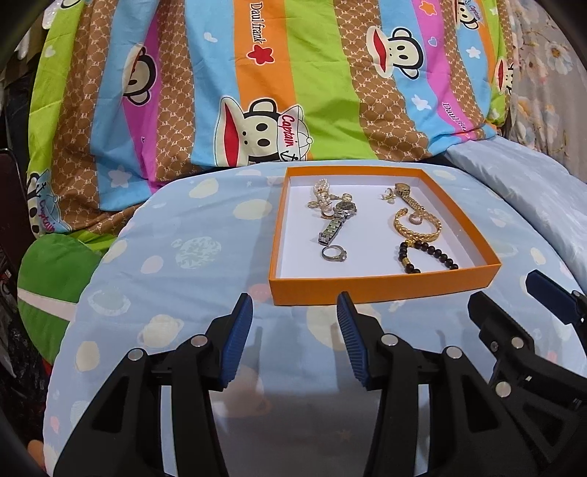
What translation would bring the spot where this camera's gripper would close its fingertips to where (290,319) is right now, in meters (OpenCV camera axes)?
(-0.002, 0.025, 0.028)

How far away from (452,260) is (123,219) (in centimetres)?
60.6

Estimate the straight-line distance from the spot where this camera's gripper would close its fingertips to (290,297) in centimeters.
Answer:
3.3

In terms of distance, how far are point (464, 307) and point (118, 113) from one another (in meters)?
0.702

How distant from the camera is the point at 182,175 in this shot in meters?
0.458

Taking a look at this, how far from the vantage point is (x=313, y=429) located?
0.095 metres

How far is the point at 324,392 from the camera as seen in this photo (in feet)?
0.375

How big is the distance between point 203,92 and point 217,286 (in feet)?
1.503

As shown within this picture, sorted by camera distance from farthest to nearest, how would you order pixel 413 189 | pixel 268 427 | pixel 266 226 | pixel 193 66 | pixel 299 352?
pixel 193 66 → pixel 413 189 → pixel 266 226 → pixel 299 352 → pixel 268 427

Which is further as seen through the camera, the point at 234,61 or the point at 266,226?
the point at 234,61

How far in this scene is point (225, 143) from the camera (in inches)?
17.34

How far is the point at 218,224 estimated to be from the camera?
25.9 centimetres

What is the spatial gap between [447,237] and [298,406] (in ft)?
0.749

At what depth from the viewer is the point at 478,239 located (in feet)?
0.582

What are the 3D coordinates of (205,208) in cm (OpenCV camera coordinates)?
(-12.0, -4.1, 29.0)

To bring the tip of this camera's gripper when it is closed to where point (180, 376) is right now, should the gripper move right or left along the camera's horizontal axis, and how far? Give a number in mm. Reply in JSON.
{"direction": "left", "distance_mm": 36}

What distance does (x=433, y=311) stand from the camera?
148 millimetres

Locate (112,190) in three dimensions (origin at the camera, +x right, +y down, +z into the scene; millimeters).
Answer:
(-432, -114, 403)

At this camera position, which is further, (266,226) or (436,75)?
(436,75)

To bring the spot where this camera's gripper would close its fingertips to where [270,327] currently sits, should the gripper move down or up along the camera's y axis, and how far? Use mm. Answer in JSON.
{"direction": "down", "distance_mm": 30}

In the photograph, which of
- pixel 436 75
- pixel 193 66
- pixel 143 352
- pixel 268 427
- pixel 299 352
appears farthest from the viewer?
pixel 436 75

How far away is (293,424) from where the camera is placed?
0.324ft

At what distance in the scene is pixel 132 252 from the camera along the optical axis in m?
0.226

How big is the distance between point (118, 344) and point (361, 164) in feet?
1.424

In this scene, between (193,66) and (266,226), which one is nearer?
(266,226)

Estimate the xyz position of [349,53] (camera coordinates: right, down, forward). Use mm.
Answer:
(145, -482, 427)

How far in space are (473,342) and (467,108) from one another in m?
0.757
